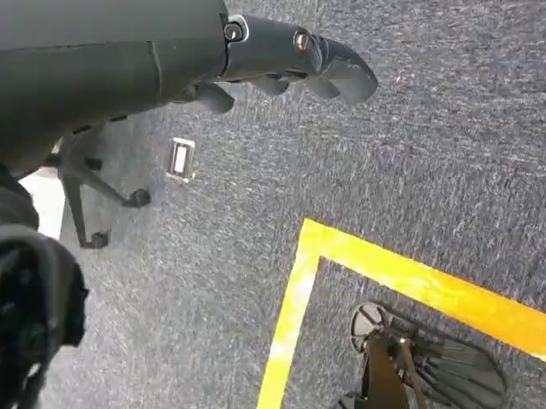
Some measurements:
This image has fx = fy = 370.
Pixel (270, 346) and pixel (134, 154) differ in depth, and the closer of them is pixel (270, 346).
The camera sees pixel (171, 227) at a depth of 25 in.
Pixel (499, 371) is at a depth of 13 in.
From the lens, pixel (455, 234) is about 15 in away.
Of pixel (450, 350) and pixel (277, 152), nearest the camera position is pixel (450, 350).
